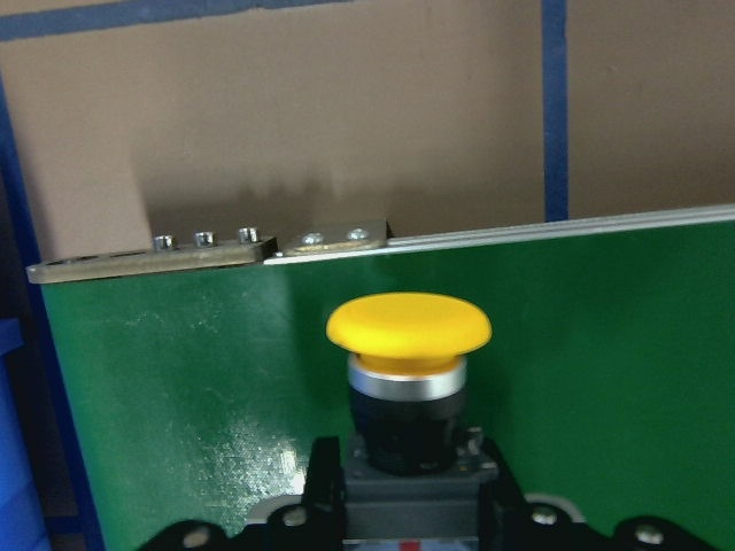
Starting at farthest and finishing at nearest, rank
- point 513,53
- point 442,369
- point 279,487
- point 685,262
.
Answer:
1. point 513,53
2. point 279,487
3. point 685,262
4. point 442,369

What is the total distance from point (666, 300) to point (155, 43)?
219 millimetres

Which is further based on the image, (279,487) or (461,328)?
(279,487)

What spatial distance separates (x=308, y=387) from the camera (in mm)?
179

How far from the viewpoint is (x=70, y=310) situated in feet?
0.578

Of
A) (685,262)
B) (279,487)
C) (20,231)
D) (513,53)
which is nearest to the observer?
(685,262)

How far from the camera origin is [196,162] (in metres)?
0.233

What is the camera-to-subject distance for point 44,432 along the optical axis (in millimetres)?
265

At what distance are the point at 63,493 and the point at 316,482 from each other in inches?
8.40

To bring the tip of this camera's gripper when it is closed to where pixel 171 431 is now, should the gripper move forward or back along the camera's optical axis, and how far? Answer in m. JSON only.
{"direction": "forward", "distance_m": 0.024}

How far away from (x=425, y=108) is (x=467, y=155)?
0.027 metres

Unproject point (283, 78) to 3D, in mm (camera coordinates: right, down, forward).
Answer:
(-37, -84, 224)

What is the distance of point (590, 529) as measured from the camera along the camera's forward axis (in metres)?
0.106

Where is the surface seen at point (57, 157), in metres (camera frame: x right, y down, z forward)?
(-0.138, -0.053, 0.236)

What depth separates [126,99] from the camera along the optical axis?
0.751 ft

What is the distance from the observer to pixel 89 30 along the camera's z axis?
22.4 cm

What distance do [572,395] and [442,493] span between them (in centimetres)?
7.2

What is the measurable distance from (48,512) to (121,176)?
18.0 centimetres

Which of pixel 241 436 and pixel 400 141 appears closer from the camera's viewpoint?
pixel 241 436

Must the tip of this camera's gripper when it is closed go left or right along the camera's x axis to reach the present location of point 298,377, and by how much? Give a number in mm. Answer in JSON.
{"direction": "left", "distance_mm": 37}

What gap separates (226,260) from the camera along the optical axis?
0.170 meters

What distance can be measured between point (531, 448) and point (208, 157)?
175 millimetres

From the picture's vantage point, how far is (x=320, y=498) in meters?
0.119

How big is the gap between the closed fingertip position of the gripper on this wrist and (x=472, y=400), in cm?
3.3

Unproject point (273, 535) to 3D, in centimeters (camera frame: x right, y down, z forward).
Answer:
(-1.9, 5.1, 10.6)

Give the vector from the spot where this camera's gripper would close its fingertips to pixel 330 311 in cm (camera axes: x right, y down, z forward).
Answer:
(-2.6, -4.6, 1.3)
